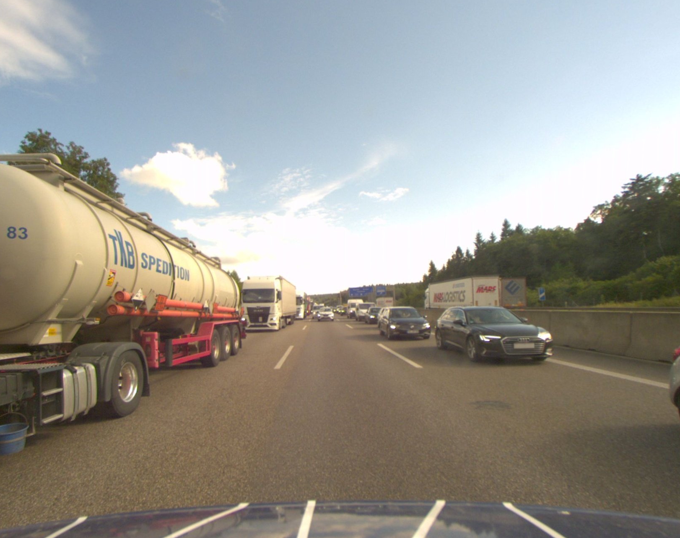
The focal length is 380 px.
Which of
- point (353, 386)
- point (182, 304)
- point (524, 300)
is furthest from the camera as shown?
point (524, 300)

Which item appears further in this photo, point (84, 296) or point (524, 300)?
point (524, 300)

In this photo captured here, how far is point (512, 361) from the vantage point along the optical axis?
9.38m

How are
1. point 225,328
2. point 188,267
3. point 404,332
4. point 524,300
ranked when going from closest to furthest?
point 188,267 → point 225,328 → point 404,332 → point 524,300

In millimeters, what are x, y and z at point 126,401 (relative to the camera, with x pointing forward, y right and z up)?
(5490, -3330, -2048)

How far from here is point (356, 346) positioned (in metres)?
15.5

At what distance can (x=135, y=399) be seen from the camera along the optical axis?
5596 millimetres

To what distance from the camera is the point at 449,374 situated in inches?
361

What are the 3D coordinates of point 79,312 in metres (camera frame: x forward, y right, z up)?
(4.97, -3.62, -0.59)

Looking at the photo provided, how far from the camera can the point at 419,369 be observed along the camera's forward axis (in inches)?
385

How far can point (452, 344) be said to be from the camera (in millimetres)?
11689

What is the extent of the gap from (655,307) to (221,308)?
3853cm

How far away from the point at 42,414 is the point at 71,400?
358 mm

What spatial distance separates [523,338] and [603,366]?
228 centimetres

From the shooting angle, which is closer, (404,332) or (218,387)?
(218,387)

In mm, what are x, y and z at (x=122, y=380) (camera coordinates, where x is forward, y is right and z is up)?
(5496, -3377, -1720)

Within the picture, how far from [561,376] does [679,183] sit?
319 feet

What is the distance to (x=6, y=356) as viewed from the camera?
4342mm

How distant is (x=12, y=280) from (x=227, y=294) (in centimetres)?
851

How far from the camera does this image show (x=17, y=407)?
3.52m

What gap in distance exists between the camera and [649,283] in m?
46.4

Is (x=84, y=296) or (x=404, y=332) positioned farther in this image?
(x=404, y=332)

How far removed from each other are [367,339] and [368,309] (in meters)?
21.0
